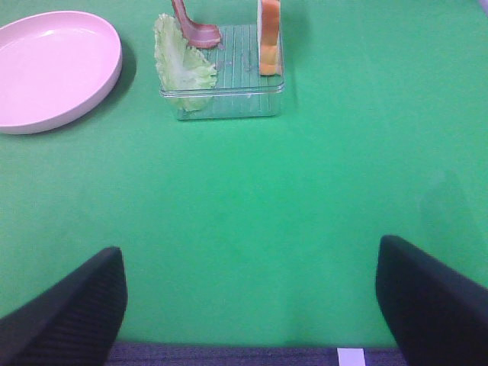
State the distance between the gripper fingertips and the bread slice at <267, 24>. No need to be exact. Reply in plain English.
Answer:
Distance from the claw tips to the bread slice at <267, 24> is estimated at 13 inches.
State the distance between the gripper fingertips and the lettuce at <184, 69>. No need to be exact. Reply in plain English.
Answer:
Distance from the claw tips to the lettuce at <184, 69> is estimated at 15 inches.
